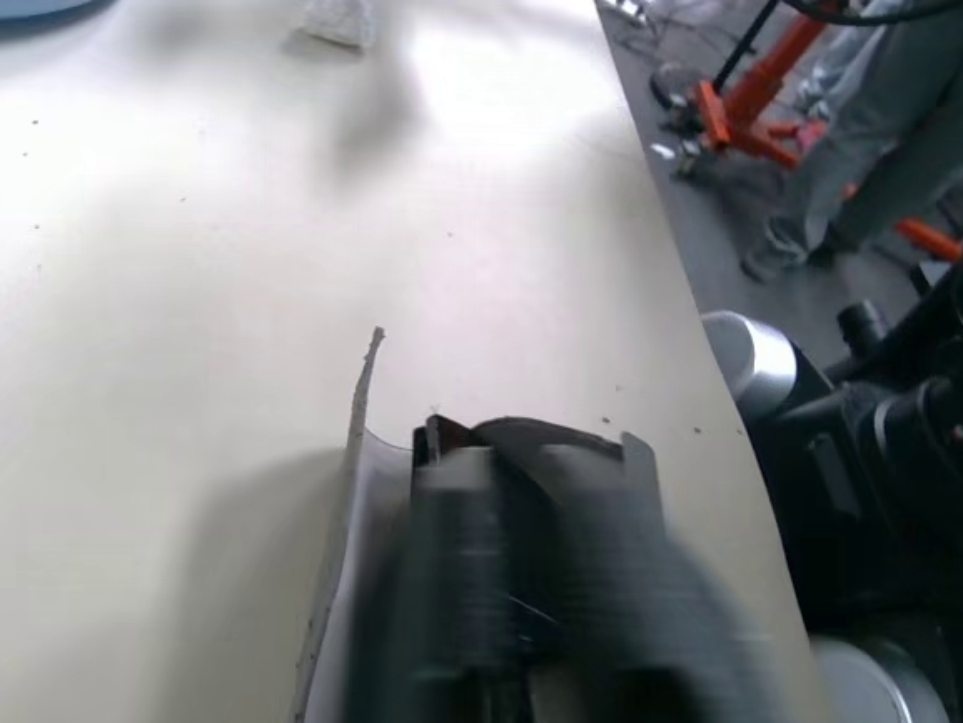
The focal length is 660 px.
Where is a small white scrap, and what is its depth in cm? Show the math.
Location: (346, 32)
Opposite edges: (302, 24), (374, 24)
Apparent span = 374 - 302 = 72 px
Real span ~ 3.2 cm
Depth = focal length * real span / apparent span = 660 * 3.2 / 72 = 29.3 cm
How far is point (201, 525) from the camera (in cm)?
15.6
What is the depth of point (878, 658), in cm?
32.2
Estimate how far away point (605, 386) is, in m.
0.23
